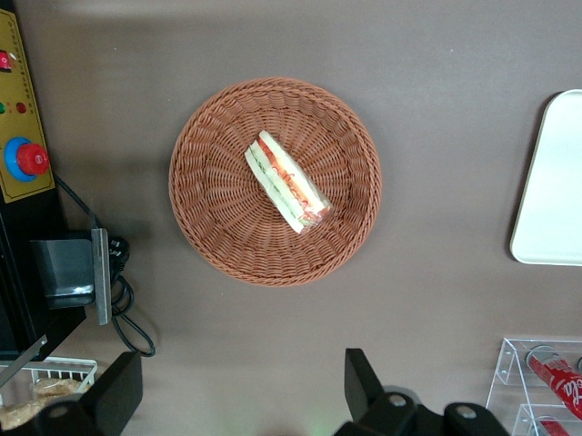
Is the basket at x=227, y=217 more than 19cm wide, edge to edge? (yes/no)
Yes
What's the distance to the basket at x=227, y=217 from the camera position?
54.1cm
